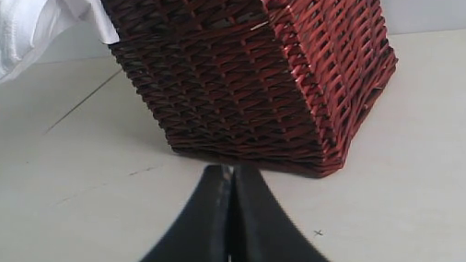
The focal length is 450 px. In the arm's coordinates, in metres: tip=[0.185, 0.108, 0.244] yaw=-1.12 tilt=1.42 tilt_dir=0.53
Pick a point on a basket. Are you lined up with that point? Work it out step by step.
Basket: pixel (259, 34)
Going straight down, the gripper lands: below the picture
Gap right in the picture ≈ -0.012 m
Gap up in the picture ≈ 0.307 m
Picture right, in the arm's axes = (cos(yaw), sin(yaw)) = (cos(-1.12), sin(-1.12)) = (0.436, -0.900)
Picture up, in the arm's axes = (-sin(yaw), cos(yaw)) = (0.900, 0.436)
Move = gap right × picture right + gap up × picture up = -0.012 × (0.436, -0.900) + 0.307 × (0.900, 0.436) = (0.271, 0.145) m
Target = tip + move = (0.185, 0.108) + (0.271, 0.145) = (0.456, 0.253) m
Distance to move = √(0.271² + 0.145²) = 0.307 m
Lined up (within 0.02 m)? 0.307 ≥ 0.02, so no
